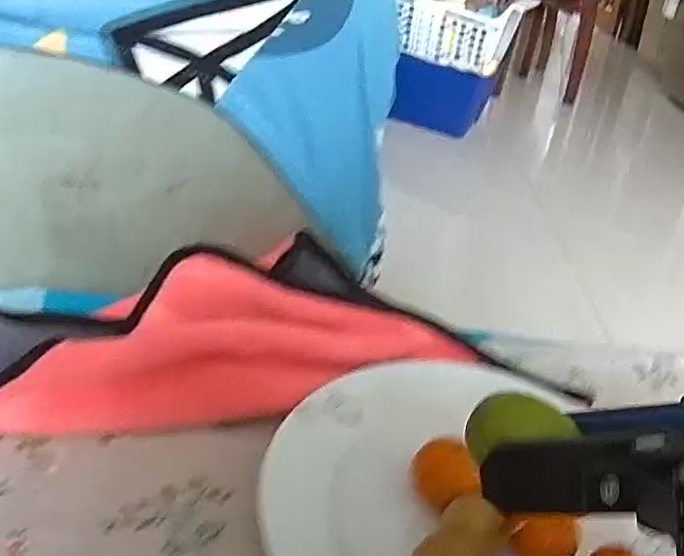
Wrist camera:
Q: Find a white plate. Give the pixel, then the depth in millimetres.
A: (303, 492), 292 mm
Q: Let me know the depth of the spot at pixel (644, 107). No need to be exact. Tell me briefly.
A: It's about 2786 mm away.
